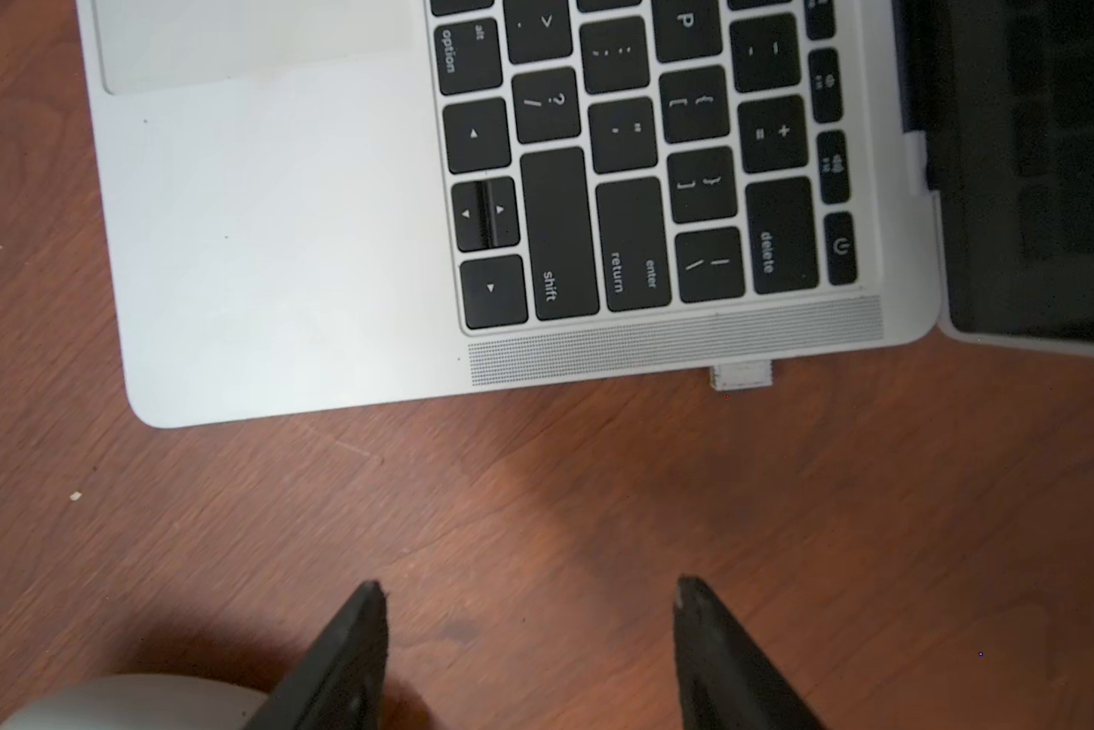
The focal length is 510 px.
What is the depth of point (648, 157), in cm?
13.3
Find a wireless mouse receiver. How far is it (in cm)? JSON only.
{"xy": [742, 377], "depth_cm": 13.8}
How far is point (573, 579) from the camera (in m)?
0.144
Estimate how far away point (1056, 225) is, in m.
0.111
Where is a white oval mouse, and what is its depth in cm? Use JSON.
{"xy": [135, 725], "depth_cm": 12.4}
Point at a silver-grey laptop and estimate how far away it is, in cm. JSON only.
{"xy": [275, 207], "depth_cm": 14.0}
